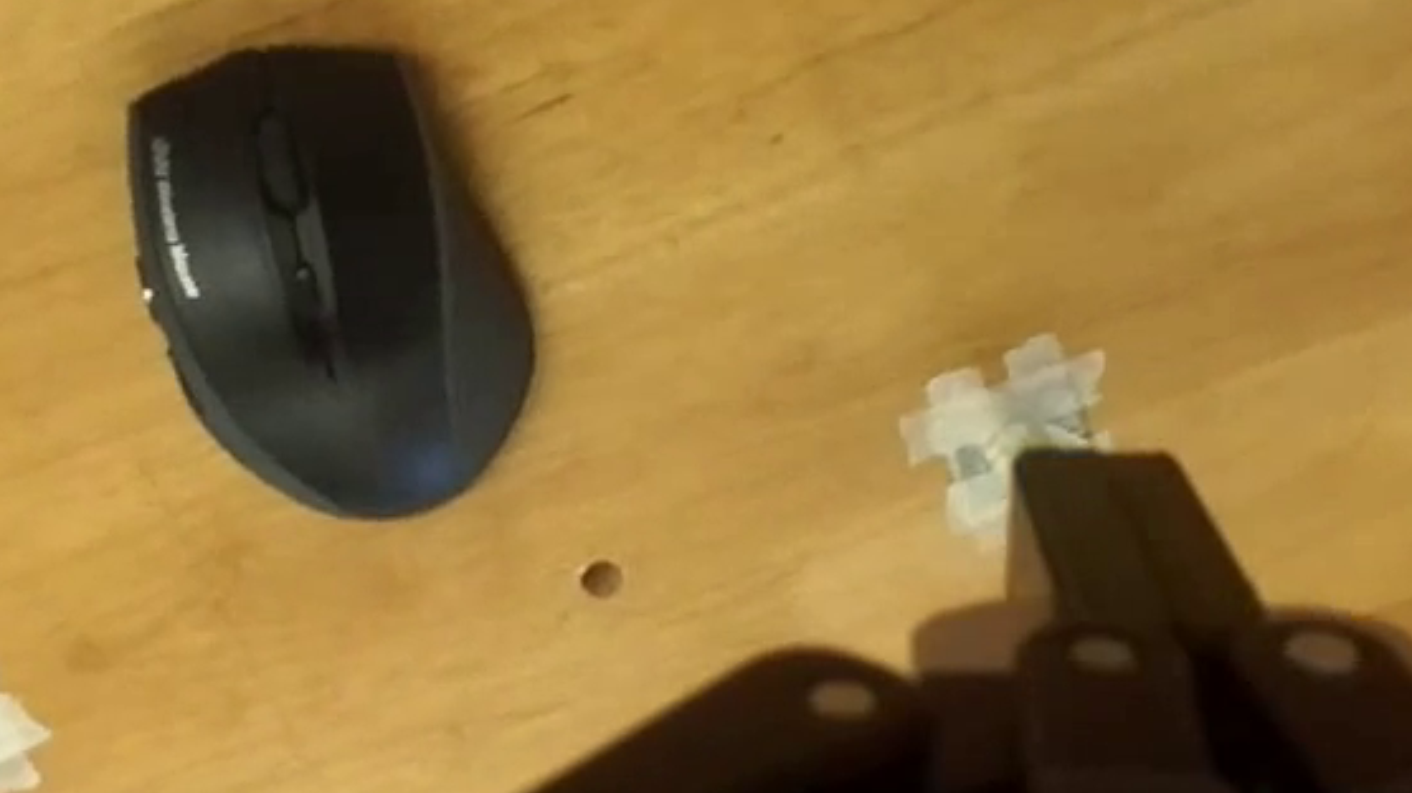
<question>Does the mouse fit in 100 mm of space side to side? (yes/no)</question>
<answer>yes</answer>
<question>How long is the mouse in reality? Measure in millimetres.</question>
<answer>98 mm</answer>
